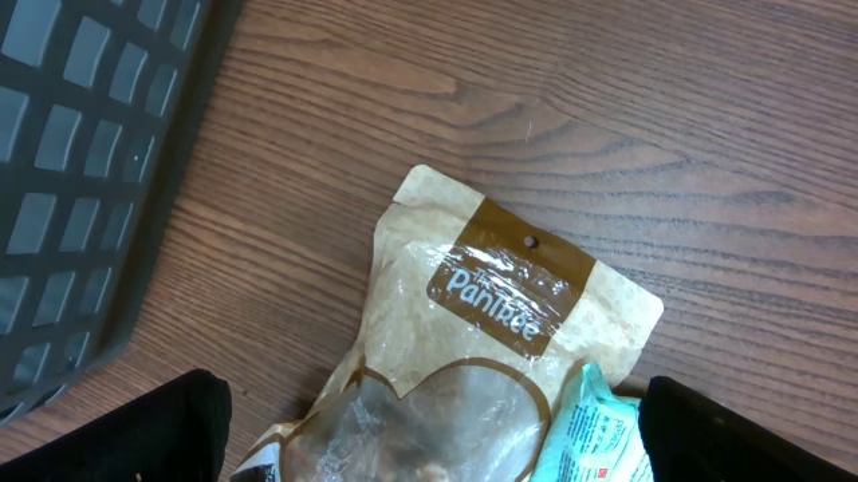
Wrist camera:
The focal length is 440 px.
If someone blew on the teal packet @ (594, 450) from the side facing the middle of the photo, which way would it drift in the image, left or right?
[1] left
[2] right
[2] right
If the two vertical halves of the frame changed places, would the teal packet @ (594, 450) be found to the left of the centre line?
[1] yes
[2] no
[1] yes
